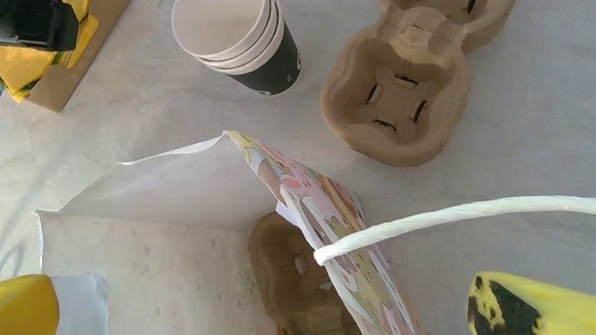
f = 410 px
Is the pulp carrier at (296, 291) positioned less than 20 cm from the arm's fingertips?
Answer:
No
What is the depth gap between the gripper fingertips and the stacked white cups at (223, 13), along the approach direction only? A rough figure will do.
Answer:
34 cm
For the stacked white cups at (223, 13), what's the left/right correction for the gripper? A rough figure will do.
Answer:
Left 3 cm
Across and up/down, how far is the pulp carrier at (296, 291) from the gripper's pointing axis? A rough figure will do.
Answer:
Right 4 cm, down 22 cm
